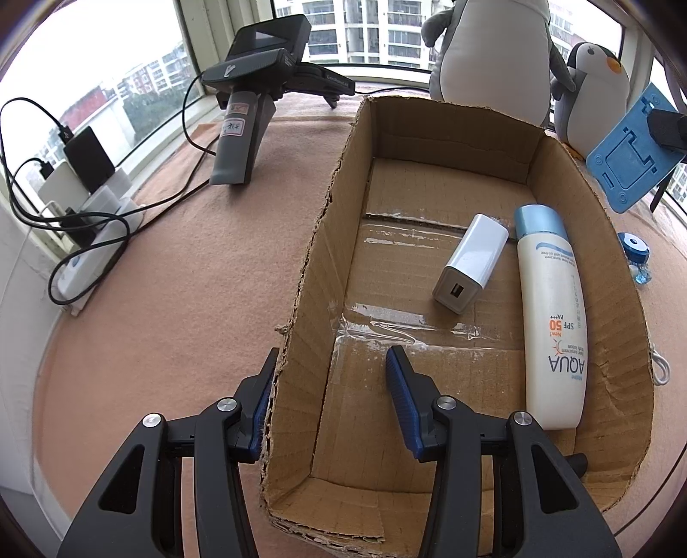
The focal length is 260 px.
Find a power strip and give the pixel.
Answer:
[80,273]

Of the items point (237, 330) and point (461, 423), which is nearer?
point (461, 423)

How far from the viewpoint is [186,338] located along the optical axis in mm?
147

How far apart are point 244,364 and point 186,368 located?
0.040 m

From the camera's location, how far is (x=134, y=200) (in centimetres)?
23.5

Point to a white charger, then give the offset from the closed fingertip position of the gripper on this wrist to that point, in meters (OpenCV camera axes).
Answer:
[470,262], offset (0.064, -0.045, -0.016)

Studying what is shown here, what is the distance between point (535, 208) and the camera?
13.8 cm

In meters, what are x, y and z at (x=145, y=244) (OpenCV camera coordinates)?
(-0.176, -0.037, 0.194)

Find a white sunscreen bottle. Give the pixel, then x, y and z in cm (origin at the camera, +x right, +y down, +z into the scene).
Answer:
[552, 318], at (11.0, 1.7, 10.2)

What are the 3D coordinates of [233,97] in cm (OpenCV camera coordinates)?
(-9.3, -16.7, 17.9)

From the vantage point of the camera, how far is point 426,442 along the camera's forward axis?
0.207ft

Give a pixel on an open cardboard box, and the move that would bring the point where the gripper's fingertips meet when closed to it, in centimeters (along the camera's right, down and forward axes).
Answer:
(318,241), offset (-0.7, -5.1, -3.3)

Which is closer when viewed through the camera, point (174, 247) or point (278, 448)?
point (278, 448)

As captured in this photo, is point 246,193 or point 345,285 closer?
point 345,285

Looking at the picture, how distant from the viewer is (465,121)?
0.546 feet

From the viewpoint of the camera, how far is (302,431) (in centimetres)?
8.8

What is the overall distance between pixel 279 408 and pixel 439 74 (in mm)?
382

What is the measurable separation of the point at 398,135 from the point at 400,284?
132 mm

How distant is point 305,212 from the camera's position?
19.2cm

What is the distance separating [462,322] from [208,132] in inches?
14.84

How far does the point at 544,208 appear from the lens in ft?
0.442
